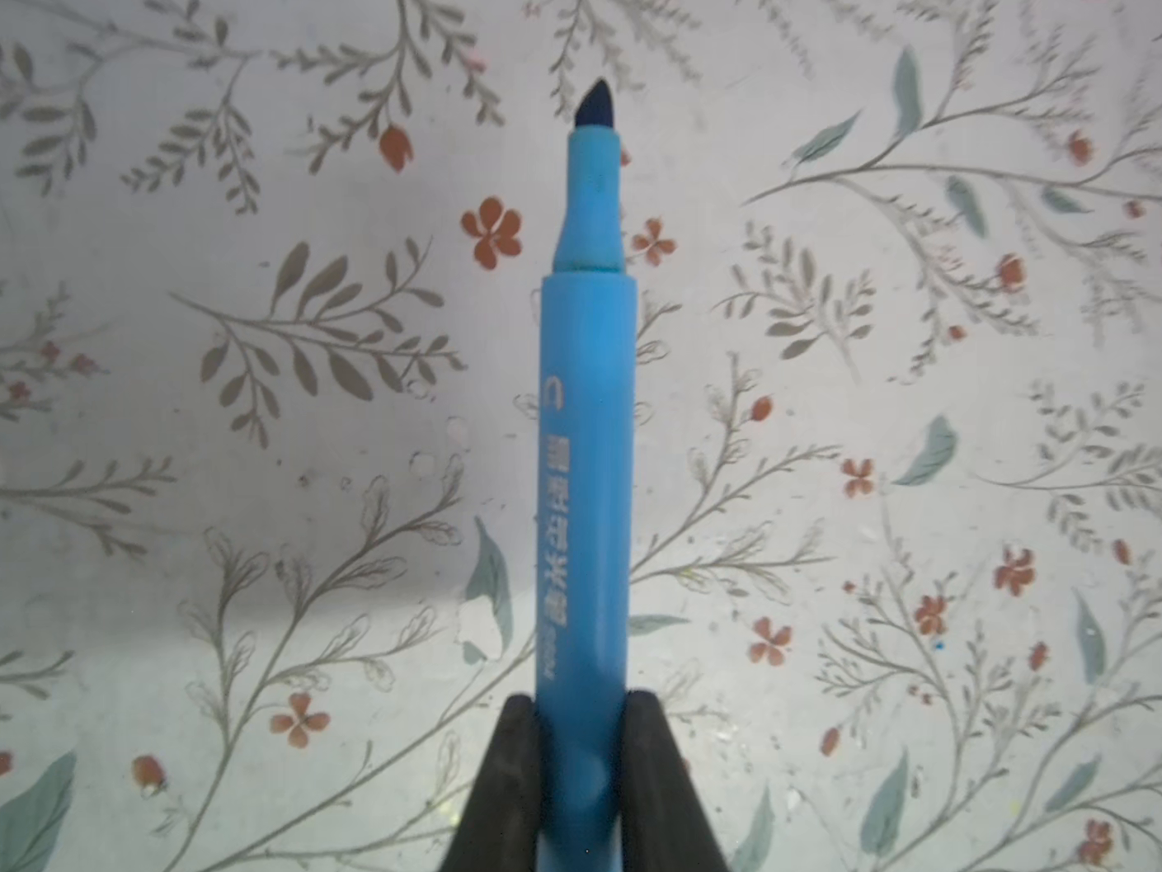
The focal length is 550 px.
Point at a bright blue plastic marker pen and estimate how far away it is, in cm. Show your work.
Pixel: (591, 548)
Edge pixels: (539, 492), (631, 494)
Size in pixels = √((631 - 539)² + (494 - 492)²) = 92 px
Actual size ≈ 1.4 cm
Depth = focal length · actual size / size in pixels = 550 · 1.4 / 92 = 8.4 cm
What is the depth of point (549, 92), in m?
0.15
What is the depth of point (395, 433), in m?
0.14
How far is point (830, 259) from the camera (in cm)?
17.2
